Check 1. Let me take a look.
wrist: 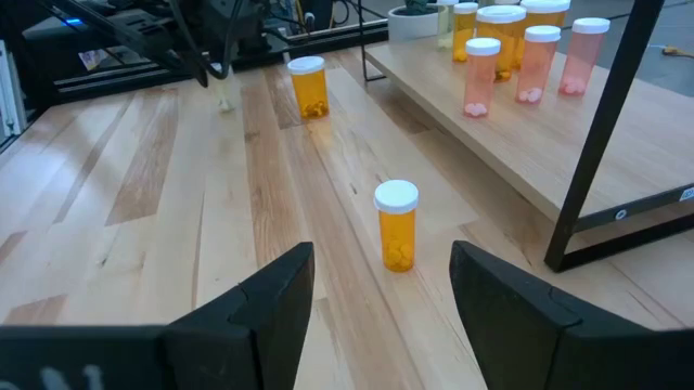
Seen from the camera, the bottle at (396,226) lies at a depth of 22.1 centimeters.
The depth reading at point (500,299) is 7.6 centimeters.
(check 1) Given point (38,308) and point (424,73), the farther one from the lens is point (424,73).
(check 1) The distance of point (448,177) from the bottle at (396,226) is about 12.7 centimeters.
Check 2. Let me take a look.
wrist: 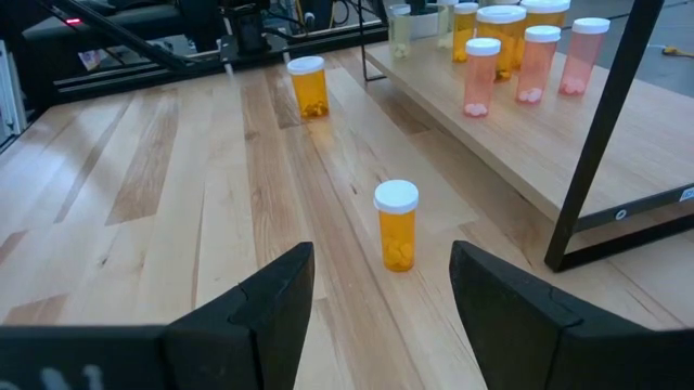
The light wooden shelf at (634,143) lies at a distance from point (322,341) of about 26.4 centimeters.
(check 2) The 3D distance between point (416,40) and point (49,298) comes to 51.0 centimeters.
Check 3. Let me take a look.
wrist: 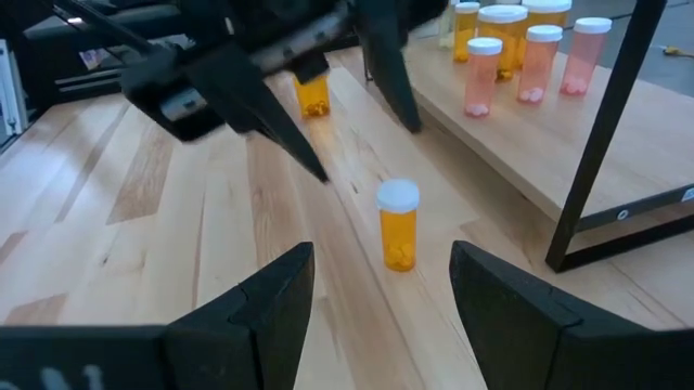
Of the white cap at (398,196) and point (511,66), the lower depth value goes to the white cap at (398,196).
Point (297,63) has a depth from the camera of 21.3 centimeters.
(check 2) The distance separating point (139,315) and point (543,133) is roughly 32.9 centimeters.
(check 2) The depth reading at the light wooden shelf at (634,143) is 25.8 centimeters.
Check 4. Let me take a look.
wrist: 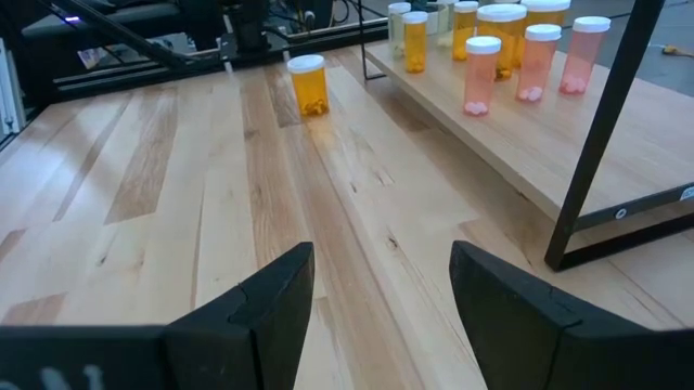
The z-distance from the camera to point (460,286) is 9.7 centimeters.
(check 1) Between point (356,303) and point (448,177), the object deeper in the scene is point (448,177).
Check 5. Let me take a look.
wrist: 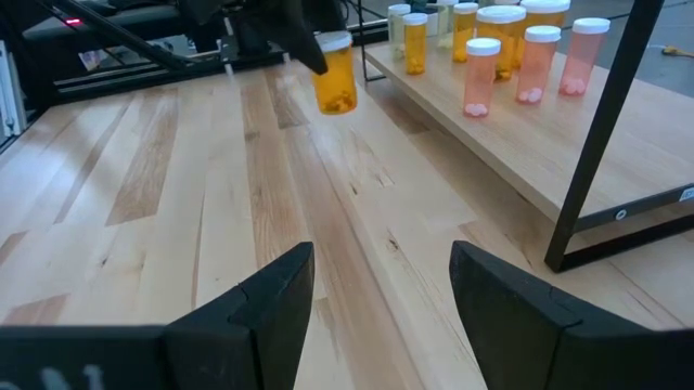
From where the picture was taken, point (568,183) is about 23.0 centimeters away.
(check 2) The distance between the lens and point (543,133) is 28.1 centimeters.
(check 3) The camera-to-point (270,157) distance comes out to 38.5 centimeters.
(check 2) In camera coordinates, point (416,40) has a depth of 51.4 centimeters.
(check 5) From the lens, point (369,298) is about 23.1 centimeters away.
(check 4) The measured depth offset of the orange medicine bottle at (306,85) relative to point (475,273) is 34.7 centimeters.
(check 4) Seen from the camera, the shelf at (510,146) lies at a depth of 26.9 centimeters.
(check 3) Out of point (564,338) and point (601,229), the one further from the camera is point (601,229).
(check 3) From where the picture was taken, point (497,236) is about 26.1 centimeters away.
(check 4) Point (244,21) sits 62.2 centimeters from the camera.
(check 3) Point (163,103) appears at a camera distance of 19.1 centimeters.
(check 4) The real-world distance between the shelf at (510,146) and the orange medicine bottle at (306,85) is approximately 26.2 centimeters.
